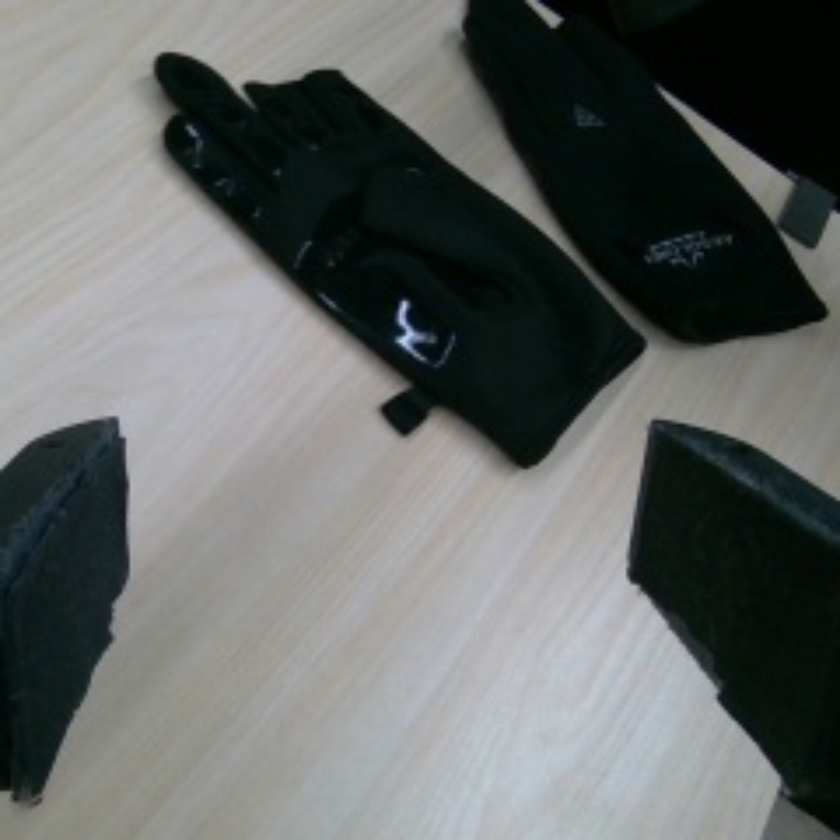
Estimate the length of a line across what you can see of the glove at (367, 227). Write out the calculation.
Real span ≈ 19.8 cm
Endpoints: (208, 68), (564, 424)
Span in pixels = √((564 - 208)² + (424 - 68)²) = 503 px
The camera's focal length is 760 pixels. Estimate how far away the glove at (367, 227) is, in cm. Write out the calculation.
Depth = focal length × real span / span in pixels = 760 × 19.8 / 503 = 29.9 cm
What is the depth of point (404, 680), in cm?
22.8
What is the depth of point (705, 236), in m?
0.325
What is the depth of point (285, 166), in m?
0.289
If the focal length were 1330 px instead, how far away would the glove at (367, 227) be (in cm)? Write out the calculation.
Depth = focal length × real span / span in pixels = 1330 × 19.8 / 503 = 52.4 cm
